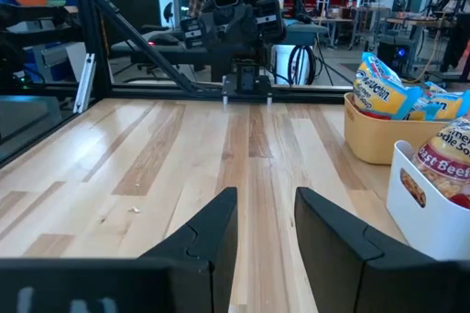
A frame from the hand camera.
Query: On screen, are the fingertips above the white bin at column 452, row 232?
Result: yes
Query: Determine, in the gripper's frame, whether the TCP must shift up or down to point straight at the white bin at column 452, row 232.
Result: down
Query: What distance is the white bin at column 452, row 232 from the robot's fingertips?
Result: 23.2 centimeters
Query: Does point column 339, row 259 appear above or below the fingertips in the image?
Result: below
